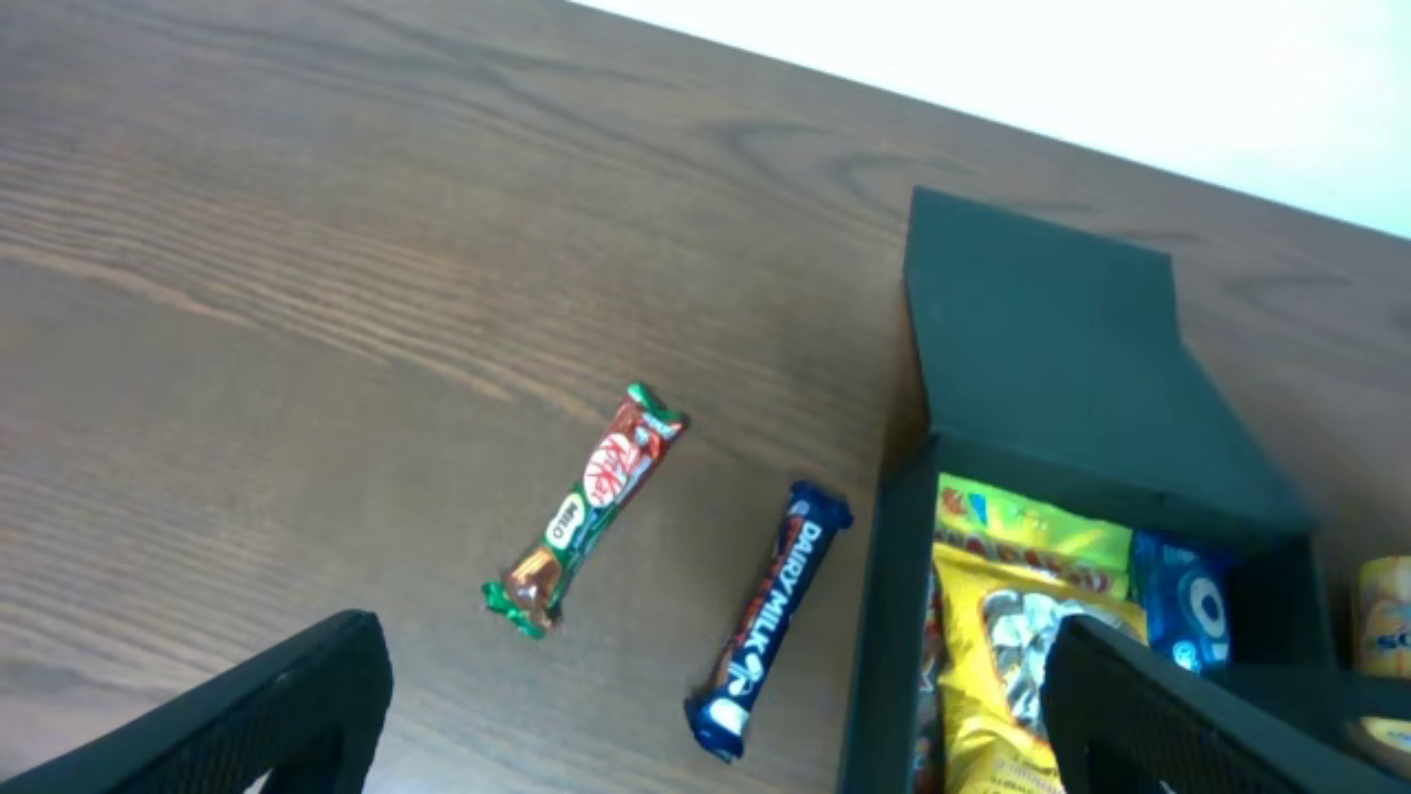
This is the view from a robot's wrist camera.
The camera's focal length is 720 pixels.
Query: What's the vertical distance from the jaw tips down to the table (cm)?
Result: The drop is 28.3 cm.
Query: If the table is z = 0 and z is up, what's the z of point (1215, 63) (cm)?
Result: It's 8.3 cm up.
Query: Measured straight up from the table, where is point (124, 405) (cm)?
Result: Its height is 0.0 cm.
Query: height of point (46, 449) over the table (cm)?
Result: Its height is 0.0 cm.
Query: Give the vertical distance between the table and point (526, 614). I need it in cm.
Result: Its height is 2.0 cm.
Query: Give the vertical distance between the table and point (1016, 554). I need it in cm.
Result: Its height is 2.7 cm.
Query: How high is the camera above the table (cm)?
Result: The camera is at 38.3 cm.
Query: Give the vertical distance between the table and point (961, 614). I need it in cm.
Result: It's 6.5 cm up.
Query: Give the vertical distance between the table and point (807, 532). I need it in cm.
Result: It's 2.6 cm up.
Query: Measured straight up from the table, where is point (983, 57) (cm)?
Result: Its height is 4.1 cm.
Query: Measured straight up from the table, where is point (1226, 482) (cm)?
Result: It's 7.2 cm up.
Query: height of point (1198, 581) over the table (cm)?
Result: It's 4.2 cm up.
